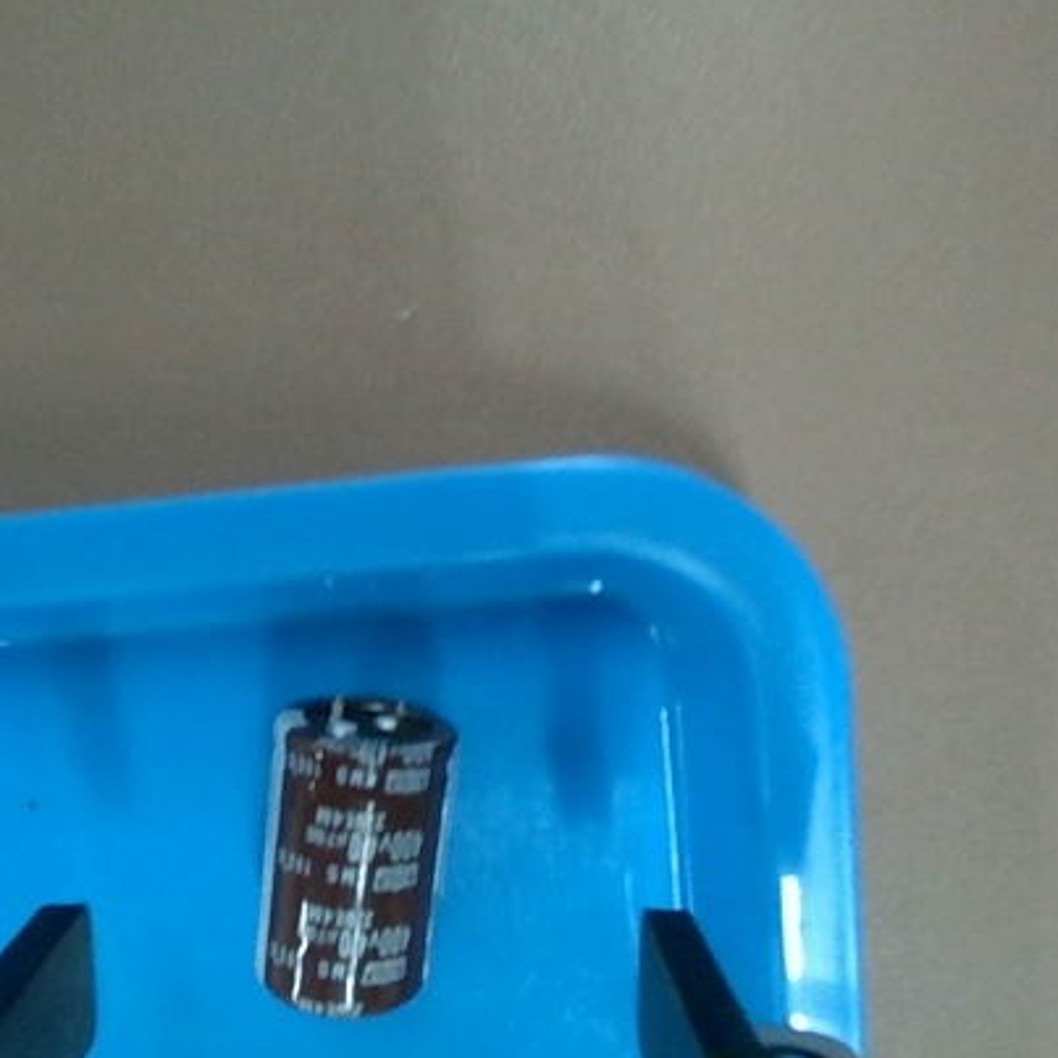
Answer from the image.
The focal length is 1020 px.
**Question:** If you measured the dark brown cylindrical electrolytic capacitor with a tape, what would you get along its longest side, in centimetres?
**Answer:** Roughly 5.2 cm.

